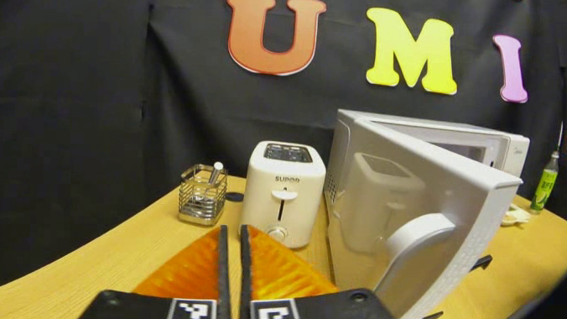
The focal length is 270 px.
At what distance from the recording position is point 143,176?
30.66 inches

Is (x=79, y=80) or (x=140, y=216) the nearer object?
(x=140, y=216)

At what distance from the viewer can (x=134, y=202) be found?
77.1cm

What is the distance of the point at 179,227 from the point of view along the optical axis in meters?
0.413

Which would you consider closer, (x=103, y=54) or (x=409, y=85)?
(x=103, y=54)

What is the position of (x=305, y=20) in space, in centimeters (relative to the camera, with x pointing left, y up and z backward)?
(-8.3, 47.3, -71.7)

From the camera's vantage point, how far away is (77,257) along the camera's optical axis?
257 mm

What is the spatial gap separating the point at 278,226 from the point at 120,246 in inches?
9.14

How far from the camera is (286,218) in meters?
0.391

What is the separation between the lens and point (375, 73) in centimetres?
76.1

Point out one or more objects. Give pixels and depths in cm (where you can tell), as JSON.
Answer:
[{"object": "wire basket", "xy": [201, 194]}, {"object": "door", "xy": [438, 194]}, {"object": "white toaster", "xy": [284, 185], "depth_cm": 37.8}]

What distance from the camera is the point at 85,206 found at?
0.604m

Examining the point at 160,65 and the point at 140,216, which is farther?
the point at 160,65

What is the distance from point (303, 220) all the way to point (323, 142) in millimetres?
438

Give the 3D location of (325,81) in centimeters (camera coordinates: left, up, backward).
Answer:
(-12.9, 25.6, -76.1)

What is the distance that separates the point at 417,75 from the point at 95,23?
97.2cm

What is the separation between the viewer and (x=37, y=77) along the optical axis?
1.279ft

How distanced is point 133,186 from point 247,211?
0.546 m
